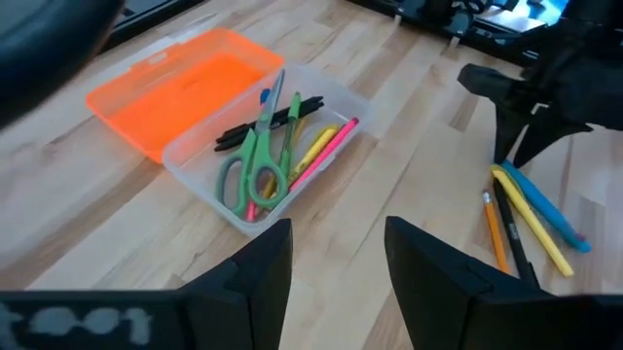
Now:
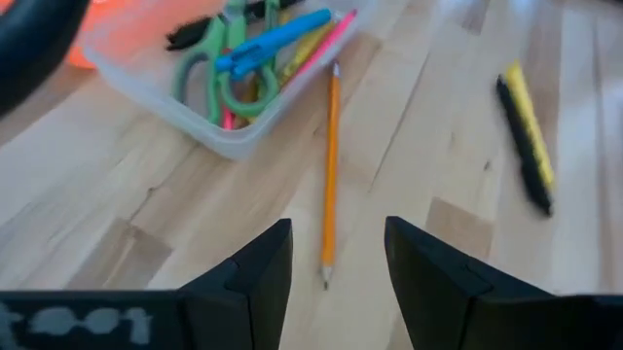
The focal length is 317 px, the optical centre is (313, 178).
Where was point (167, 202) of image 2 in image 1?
[205, 265]
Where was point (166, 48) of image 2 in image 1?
[215, 149]
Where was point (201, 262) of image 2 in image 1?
hidden
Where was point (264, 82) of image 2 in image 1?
[278, 180]
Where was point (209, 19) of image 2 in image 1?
[247, 126]
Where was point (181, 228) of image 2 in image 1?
hidden
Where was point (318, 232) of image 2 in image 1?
[306, 296]
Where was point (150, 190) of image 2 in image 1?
[196, 254]
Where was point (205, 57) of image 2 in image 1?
[240, 159]
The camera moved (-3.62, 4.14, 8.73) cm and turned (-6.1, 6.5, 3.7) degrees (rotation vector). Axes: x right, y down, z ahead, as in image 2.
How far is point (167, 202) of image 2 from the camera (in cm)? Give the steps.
In image 1: (205, 265)
Lens distortion: small
Corrected for the turn = (205, 265) rotated by (6.1, -6.5, -3.7) degrees = (171, 241)
Disparity in y = 241 − 202 = 39 px
Pixels from centre = 241 − 178 = 63 px
Depth = (focal length × move down − pixels from centre × move ahead) ÷ disparity = (317 × 4.14 − 63 × 8.73) ÷ 39 = (1312.38 − 549.99) ÷ 39 = 762.39 ÷ 39 = 19.5 cm
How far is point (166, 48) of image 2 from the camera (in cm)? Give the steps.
In image 1: (215, 149)
Lens distortion: small
Corrected for the turn = (215, 149) rotated by (6.1, -6.5, -3.7) degrees = (169, 120)
Disparity in y = 120 − 48 = 72 px
Pixels from centre = 120 − 178 = -58 px
Depth = (focal length × move down − pixels from centre × move ahead) ÷ disparity = (317 × 4.14 − (-58) × 8.73) ÷ 72 = (1312.38 − (-506.34)) ÷ 72 = 1818.72 ÷ 72 = 25.3 cm
